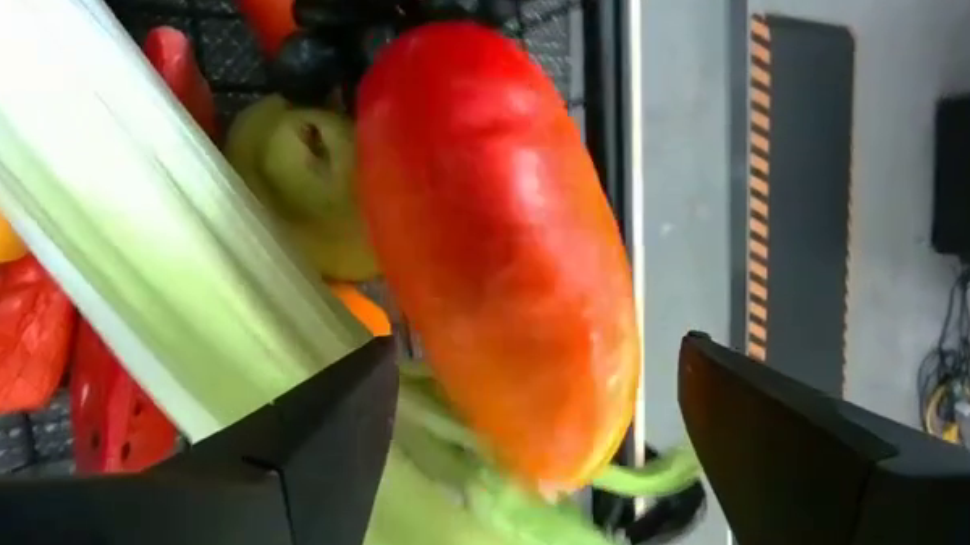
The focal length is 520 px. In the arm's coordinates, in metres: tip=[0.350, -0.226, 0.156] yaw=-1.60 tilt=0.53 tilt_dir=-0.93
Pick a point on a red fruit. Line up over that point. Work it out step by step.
Red fruit: at (167, 44)
Where the gripper would land: (492, 341)
Offset right in the image ~ -0.080 m
Offset up in the image ~ 0.085 m
Image right, in the arm's axes = (cos(yaw), sin(yaw)) = (cos(-1.60), sin(-1.60)) = (-0.029, -1.000)
Image up, in the arm's axes = (-sin(yaw), cos(yaw)) = (1.000, -0.029)
Move = offset right * image right + offset up * image up = -0.080 * (-0.029, -1.000) + 0.085 * (1.000, -0.029) = (0.087, 0.078) m
Goal = tip + move = (0.350, -0.226) + (0.087, 0.078) = (0.437, -0.148) m
Distance to move = sqrt(0.087**2 + 0.078**2) = 0.117 m
Lined up before moving (within 0.02 m)? 0.117 >= 0.02, so no
